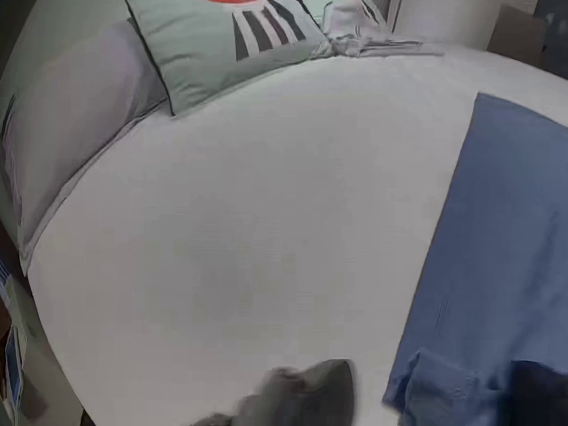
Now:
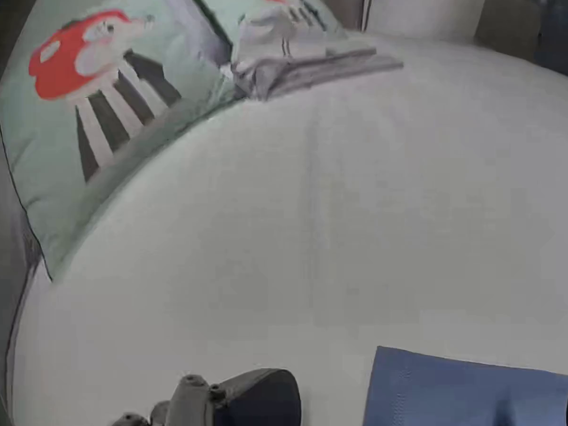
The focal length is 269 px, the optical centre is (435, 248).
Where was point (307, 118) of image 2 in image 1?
[395, 67]
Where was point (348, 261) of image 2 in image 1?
[446, 106]
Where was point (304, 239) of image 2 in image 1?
[420, 98]
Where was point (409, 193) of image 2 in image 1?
[468, 96]
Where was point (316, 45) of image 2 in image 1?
[378, 34]
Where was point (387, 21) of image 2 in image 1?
[409, 31]
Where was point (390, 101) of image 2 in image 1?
[443, 68]
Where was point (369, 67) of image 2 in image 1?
[421, 52]
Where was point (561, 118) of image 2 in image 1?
[555, 93]
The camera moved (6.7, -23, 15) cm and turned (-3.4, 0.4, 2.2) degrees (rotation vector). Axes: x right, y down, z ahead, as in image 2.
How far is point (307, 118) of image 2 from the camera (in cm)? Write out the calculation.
In image 1: (395, 67)
Lens distortion: too large to triangulate
Depth ≈ 30.0 cm
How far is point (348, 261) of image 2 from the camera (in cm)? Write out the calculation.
In image 1: (446, 106)
Lens distortion: too large to triangulate
Depth ≈ 18.3 cm
